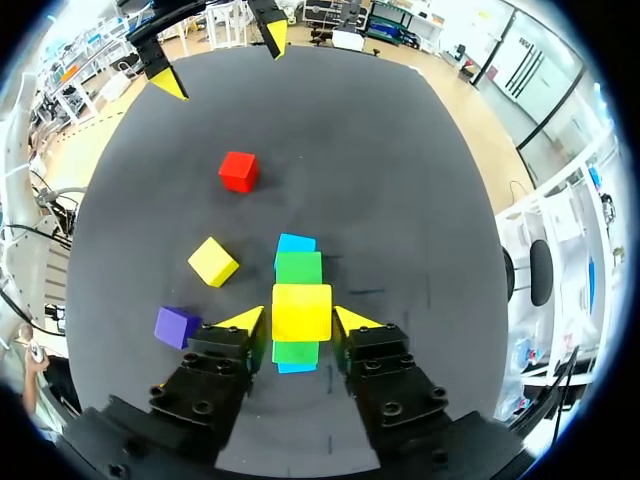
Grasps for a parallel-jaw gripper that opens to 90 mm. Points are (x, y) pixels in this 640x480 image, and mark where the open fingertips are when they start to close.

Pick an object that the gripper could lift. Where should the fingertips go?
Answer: [[195, 243], [244, 286]]

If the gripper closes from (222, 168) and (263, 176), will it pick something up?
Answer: Yes

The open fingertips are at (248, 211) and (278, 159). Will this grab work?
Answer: No

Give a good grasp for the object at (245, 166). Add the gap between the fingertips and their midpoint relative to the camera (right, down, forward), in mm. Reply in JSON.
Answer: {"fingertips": [[210, 202], [271, 154]], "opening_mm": 87, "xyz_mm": [-70, -60, 215]}

